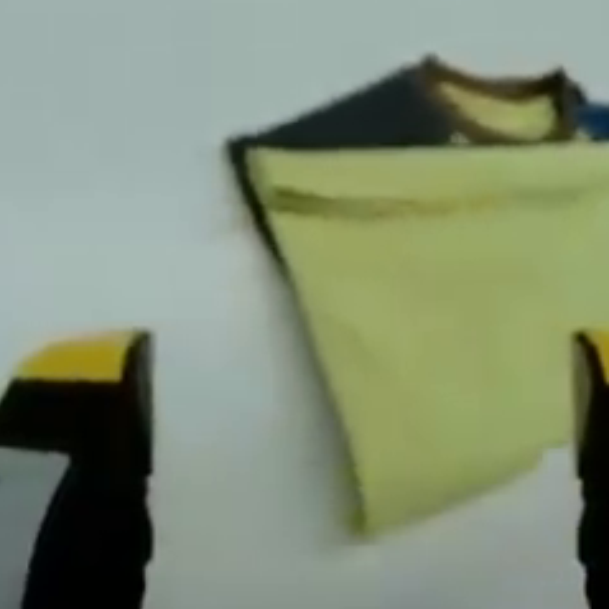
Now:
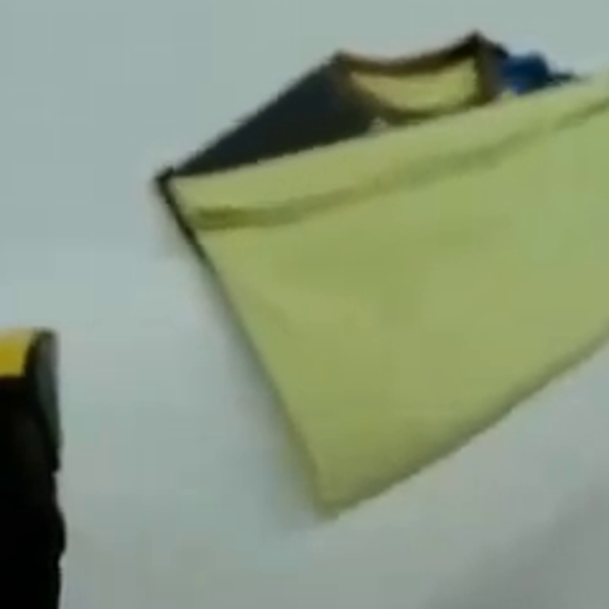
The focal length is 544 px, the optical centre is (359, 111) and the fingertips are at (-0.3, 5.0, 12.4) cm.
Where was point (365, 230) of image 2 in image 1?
[437, 245]
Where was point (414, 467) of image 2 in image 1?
[456, 499]
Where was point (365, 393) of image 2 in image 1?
[420, 414]
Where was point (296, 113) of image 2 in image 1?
[381, 108]
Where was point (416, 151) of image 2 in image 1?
[490, 175]
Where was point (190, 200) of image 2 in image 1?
[269, 175]
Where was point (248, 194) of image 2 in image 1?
[326, 182]
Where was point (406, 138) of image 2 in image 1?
[482, 160]
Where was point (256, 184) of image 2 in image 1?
[335, 173]
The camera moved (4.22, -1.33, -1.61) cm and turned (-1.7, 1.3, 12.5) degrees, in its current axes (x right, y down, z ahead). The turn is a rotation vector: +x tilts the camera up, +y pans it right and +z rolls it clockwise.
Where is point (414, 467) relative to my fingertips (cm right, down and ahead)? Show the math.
Same point in image 1: (456, 499)
Lens distortion: too large to triangulate
Estimated depth: about 20.1 cm
Right of the camera: about 2.4 cm
Down from the camera: about 15.7 cm
Offset = (right, down, depth) - fingertips = (2.4, 15.7, 20.1) - (-0.3, 5.0, 12.4) = (2.7, 10.7, 7.7) cm
Between the fingers? no
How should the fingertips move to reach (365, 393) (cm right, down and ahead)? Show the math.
Same point in image 1: (420, 414)
Lens distortion: too large to triangulate
Estimated depth: about 21.9 cm
Right of the camera: about 0.3 cm
Down from the camera: about 12.6 cm
Offset = (right, down, depth) - fingertips = (0.3, 12.6, 21.9) - (-0.3, 5.0, 12.4) = (0.6, 7.6, 9.5) cm
Between the fingers? no
